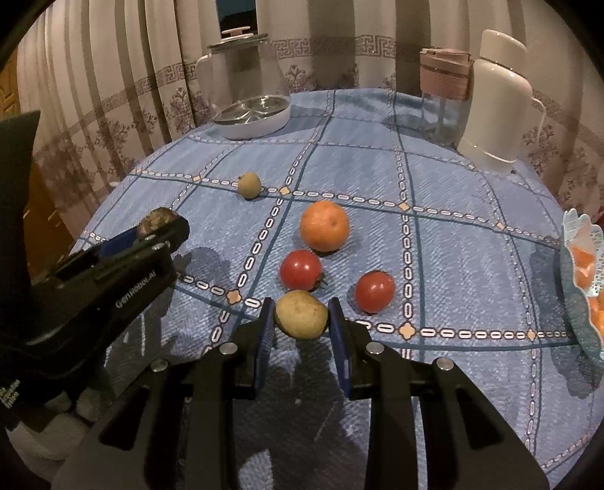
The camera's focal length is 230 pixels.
### If the photo is cropped starting at the upper edge, would the small tan fruit at (249,185) be removed before the small yellow fruit at (301,315)?
[1] yes
[2] no
[1] yes

### Comparing closeness to the camera, which of these claims is a mistake: the small yellow fruit at (301,315) is nearer or the small tan fruit at (249,185) is nearer?
[1] the small tan fruit is nearer
[2] the small yellow fruit is nearer
[1] the small tan fruit is nearer

